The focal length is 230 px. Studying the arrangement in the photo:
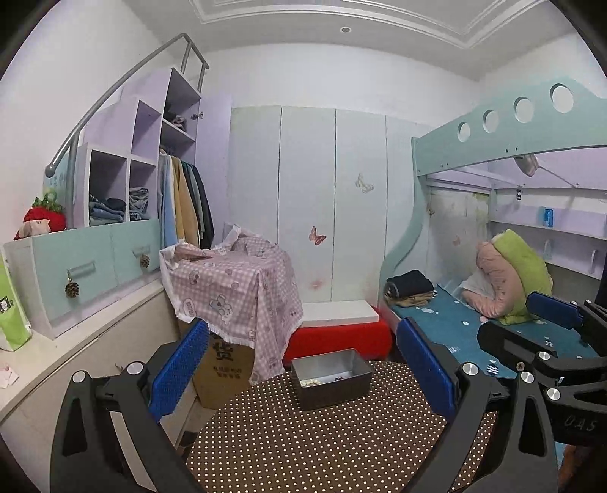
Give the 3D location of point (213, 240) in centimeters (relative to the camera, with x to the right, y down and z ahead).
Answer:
(-63.6, -9.9, 154.5)

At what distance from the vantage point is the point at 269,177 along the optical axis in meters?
1.58

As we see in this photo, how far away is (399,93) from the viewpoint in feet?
4.94

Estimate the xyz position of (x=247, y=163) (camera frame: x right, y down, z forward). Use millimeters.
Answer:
(-412, -651, 1551)

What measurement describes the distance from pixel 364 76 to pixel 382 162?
78.5cm

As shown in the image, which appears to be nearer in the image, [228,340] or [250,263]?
[228,340]

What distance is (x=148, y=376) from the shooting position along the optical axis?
65mm

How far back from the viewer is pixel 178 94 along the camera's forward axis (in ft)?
3.79

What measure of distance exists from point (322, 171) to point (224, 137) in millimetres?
744

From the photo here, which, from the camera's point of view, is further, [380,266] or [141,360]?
[380,266]

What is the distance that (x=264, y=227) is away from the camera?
164.0cm

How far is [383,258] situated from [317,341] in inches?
31.49

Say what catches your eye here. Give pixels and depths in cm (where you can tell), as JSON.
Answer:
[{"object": "brown dotted cloth", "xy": [326, 448], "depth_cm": 28.3}, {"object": "red bench", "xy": [342, 338], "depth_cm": 142.7}, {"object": "pink checked cloth", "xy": [235, 281], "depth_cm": 91.2}, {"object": "grey metal box", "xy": [331, 378]}, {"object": "pale bead bracelet", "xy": [309, 382]}, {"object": "low cabinet", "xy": [76, 341]}]

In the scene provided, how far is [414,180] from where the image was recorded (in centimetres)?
161.7

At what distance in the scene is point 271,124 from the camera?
1.51 metres

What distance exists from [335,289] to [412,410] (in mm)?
1411

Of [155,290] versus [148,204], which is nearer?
[155,290]

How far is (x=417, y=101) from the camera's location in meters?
1.52
